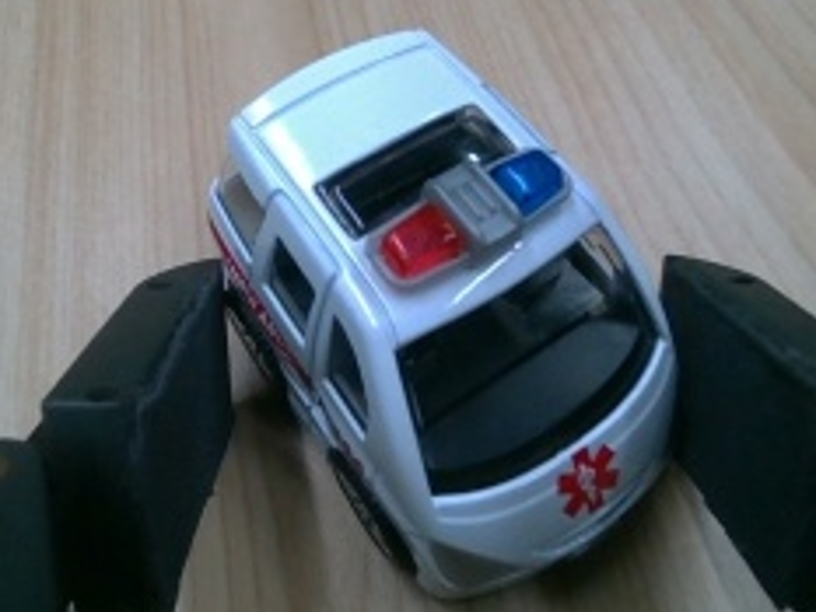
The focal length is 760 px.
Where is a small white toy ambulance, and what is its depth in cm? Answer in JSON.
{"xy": [446, 312], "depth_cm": 8.2}
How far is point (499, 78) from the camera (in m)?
0.139
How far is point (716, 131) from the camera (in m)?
0.132
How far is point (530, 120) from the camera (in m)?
0.133
